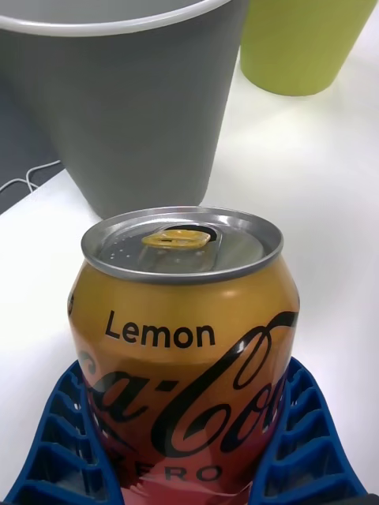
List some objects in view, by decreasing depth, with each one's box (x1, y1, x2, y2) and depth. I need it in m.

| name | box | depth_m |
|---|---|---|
| green bucket | [241, 0, 377, 95] | 0.405 |
| gray bucket | [0, 0, 247, 218] | 0.188 |

